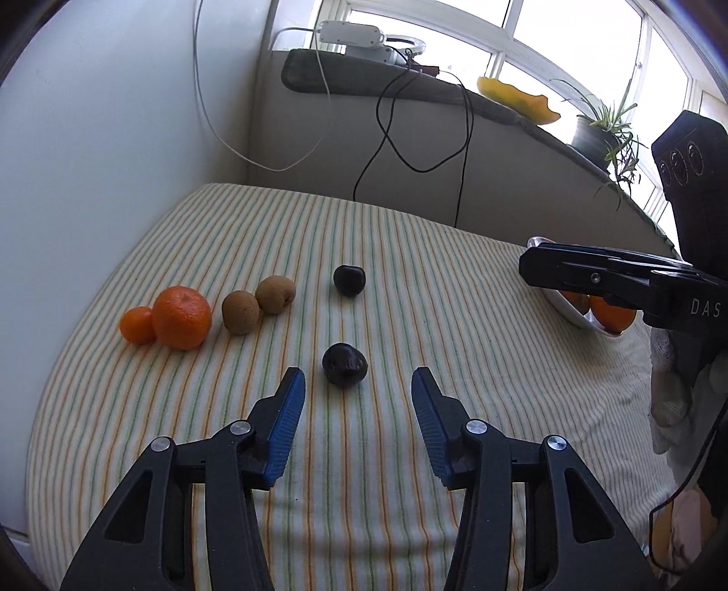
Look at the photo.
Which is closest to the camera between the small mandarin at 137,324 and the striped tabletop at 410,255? Closer: the small mandarin
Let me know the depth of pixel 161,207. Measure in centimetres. 22.8cm, roughly.
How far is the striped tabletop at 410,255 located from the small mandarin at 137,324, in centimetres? Around 23.6cm.
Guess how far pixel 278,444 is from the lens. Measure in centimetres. Somewhere near 7.3cm.
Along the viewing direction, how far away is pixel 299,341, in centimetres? Pixel 299,341 sits about 17.3cm away.
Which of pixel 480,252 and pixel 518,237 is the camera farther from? pixel 518,237
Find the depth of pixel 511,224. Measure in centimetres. 53.9cm.
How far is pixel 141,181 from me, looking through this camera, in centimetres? Close to 18.1cm.
